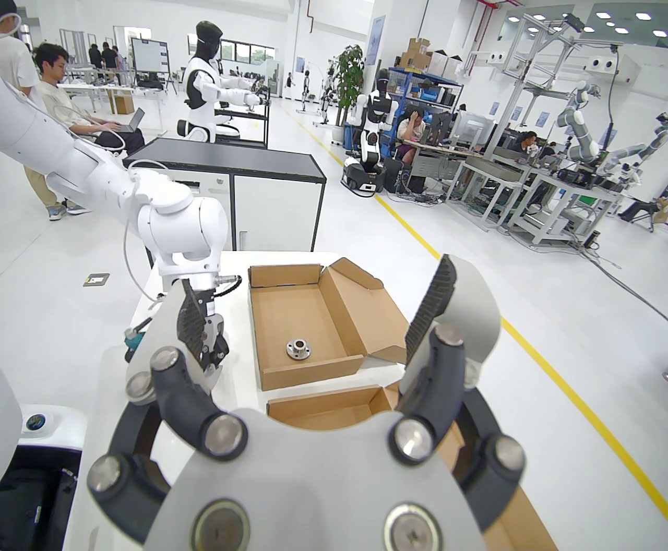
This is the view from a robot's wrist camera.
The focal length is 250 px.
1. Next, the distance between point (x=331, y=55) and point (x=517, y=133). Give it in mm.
Approximately 4440 millimeters.
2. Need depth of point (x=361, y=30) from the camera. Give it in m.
The depth is 5.463 meters.
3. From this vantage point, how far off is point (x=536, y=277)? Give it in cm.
Point (x=536, y=277) sits about 255.8 centimeters away.
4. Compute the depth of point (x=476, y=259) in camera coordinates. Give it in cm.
Roughly 264.1 centimeters from the viewpoint.
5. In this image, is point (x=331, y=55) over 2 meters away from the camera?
Yes.
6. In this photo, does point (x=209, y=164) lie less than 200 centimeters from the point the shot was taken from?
Yes.
